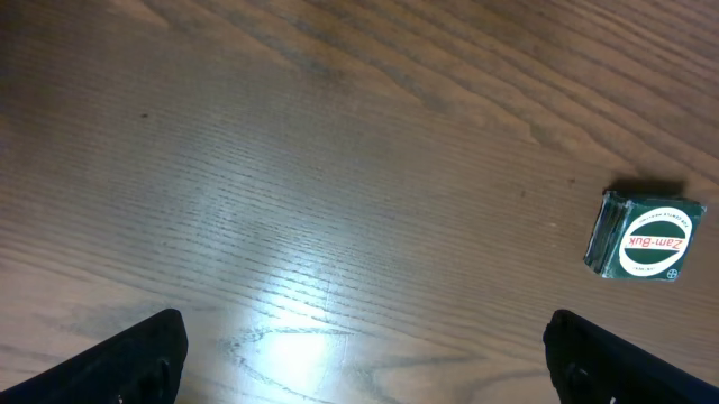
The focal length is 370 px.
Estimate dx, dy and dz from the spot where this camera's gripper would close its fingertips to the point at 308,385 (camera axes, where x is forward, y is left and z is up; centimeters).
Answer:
(20.8, 4.4, -11.9)

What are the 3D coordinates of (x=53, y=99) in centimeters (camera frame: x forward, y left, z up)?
(22.1, 19.0, 6.4)

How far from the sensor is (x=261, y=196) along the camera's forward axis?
25.2 cm

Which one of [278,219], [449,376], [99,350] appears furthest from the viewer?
[449,376]

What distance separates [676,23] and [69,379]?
0.35 metres

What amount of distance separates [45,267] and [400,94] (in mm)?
273

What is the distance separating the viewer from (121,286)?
261 millimetres

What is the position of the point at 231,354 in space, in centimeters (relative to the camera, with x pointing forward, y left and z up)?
(28.7, 10.3, -12.0)

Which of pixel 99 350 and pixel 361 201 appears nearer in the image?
pixel 99 350

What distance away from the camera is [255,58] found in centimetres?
22.5

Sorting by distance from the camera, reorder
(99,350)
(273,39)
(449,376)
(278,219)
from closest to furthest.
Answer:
(99,350) < (273,39) < (278,219) < (449,376)

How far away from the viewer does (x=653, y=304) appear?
0.31 m

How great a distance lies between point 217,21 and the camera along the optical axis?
8.55 inches

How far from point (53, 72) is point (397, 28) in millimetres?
210

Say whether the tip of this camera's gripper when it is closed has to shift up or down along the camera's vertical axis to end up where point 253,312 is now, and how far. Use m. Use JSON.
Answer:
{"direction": "down", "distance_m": 0.050}

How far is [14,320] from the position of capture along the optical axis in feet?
0.86

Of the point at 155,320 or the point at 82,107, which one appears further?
the point at 82,107

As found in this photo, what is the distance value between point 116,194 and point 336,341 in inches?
7.57

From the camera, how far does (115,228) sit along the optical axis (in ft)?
0.81

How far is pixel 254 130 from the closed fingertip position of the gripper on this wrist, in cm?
17.8

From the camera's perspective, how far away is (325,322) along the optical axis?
28.7 cm

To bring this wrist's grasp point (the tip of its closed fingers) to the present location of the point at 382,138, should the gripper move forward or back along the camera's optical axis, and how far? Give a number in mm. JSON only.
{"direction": "forward", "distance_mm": 152}

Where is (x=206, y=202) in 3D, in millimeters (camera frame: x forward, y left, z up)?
(249, 107, 0)

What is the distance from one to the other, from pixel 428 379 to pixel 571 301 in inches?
5.42

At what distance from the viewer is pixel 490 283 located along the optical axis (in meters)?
0.29

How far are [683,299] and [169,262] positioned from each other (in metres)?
0.42

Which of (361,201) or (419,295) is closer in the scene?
(361,201)
